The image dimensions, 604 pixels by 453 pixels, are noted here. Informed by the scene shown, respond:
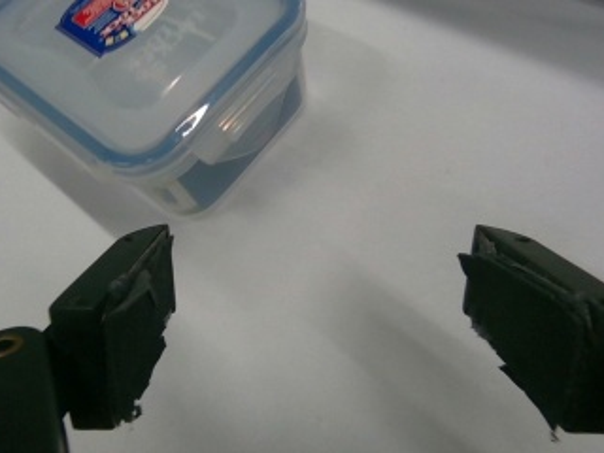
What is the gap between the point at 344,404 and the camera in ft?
0.436

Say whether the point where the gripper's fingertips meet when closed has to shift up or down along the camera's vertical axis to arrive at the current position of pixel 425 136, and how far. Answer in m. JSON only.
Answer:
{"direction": "up", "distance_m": 0.043}

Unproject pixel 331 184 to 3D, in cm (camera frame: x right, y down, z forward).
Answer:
(1.2, -1.7, 16.5)

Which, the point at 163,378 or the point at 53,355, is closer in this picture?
the point at 53,355

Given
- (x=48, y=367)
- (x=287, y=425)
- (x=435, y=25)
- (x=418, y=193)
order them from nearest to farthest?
(x=48, y=367), (x=287, y=425), (x=418, y=193), (x=435, y=25)

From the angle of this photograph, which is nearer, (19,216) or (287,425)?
(287,425)

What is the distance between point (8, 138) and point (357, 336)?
7.57 inches

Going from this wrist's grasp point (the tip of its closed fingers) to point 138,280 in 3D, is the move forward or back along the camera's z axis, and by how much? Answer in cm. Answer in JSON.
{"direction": "back", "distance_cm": 3.7}

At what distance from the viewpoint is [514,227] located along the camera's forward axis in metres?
0.149

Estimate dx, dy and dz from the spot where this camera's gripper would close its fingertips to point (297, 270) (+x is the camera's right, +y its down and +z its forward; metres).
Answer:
(-0.006, 0.010, 0.040)

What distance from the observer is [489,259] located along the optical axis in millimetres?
85

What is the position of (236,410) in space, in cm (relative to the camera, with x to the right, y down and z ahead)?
(-2.2, 6.2, 13.6)

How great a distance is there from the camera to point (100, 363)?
0.209 ft

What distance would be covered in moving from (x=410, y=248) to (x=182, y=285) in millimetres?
87

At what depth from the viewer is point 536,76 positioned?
0.173 meters

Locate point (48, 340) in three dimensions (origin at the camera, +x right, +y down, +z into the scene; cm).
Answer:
(-4.0, 1.8, 6.3)

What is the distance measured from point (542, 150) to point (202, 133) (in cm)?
12.7

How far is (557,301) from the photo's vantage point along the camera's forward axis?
6.9 centimetres

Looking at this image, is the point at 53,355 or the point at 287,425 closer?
the point at 53,355

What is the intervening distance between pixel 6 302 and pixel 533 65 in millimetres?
240

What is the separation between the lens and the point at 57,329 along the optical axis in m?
0.062

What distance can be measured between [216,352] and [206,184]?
2.63 inches

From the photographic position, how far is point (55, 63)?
0.456ft

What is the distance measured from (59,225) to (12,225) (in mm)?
24

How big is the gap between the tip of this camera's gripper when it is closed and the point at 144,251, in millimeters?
48

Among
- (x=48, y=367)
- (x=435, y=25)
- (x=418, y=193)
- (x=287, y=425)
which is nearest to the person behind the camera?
(x=48, y=367)

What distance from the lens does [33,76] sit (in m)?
0.139
